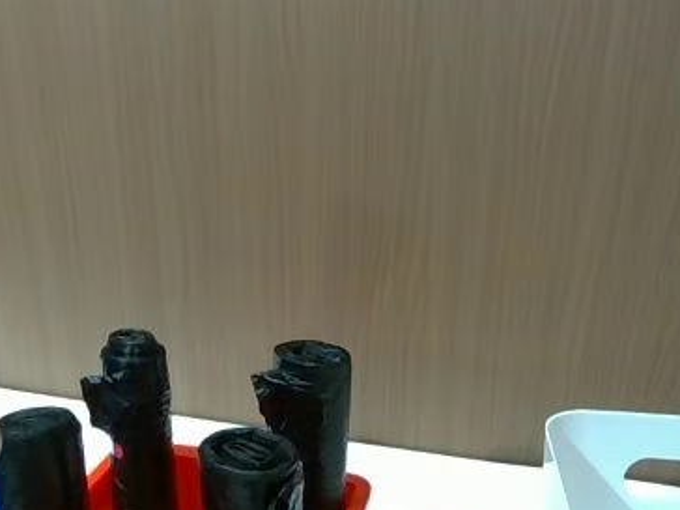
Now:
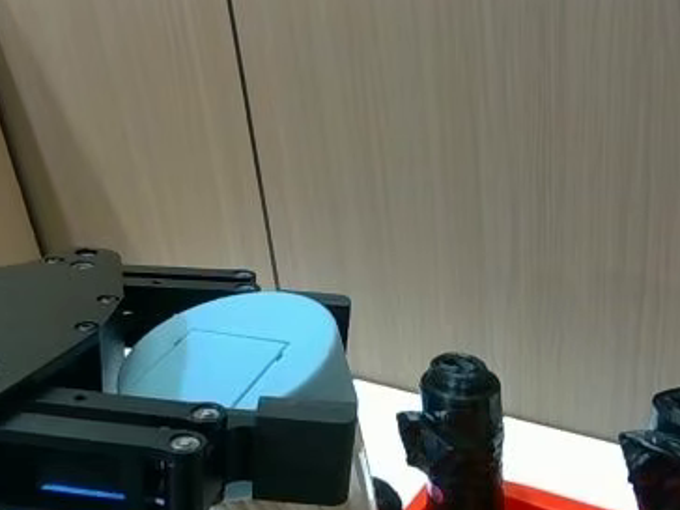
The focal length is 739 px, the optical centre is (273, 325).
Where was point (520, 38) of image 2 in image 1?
[183, 93]
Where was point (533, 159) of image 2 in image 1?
[197, 192]
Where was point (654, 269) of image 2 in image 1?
[290, 281]
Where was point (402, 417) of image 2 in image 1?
[85, 381]
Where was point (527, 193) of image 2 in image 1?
[194, 220]
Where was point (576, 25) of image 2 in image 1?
[224, 87]
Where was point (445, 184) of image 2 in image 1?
[127, 212]
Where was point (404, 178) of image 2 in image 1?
[92, 207]
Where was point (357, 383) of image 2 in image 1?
[52, 401]
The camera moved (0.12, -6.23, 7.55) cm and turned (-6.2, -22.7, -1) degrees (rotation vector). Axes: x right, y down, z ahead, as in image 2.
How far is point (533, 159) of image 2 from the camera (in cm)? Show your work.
Match in image 1: (197, 192)
Lens distortion: small
With the camera's turn undone = (197, 192) rotated by (6.2, 22.7, 1) degrees = (502, 100)
Shift in y = 100 − 159 = -59 px
Pixels from centre = 100 − 325 = -225 px
Depth = (focal length × move down − pixels from centre × move ahead) / shift = (739 × (-6.23) − (-225) × 7.55) / (-59) = (-4603.97 − (-1698.75)) / (-59) = -2905.22 / (-59) = 49.2 cm
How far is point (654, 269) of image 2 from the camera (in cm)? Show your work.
Match in image 1: (290, 281)
Lens distortion: small
With the camera's turn undone = (290, 281) rotated by (6.2, 22.7, 1) degrees = (607, 194)
Shift in y = 194 − 269 = -75 px
Pixels from centre = 194 − 325 = -131 px
Depth = (focal length × move down − pixels from centre × move ahead) / shift = (739 × (-6.23) − (-131) × 7.55) / (-75) = (-4603.97 − (-989.05)) / (-75) = -3614.92 / (-75) = 48.2 cm
